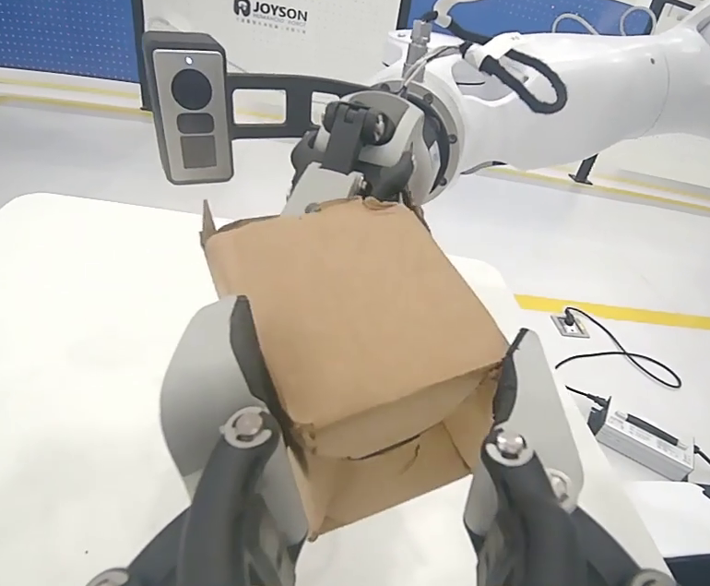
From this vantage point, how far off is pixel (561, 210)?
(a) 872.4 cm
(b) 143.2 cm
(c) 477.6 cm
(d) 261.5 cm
(d)
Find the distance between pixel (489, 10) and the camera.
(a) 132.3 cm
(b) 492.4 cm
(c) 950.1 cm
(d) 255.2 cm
(d)
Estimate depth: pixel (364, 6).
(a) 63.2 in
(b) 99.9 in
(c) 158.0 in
(b)
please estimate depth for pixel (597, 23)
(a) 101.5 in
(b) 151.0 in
(a)
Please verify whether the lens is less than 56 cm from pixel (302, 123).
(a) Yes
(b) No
(a)
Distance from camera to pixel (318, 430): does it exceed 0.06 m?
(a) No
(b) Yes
(b)
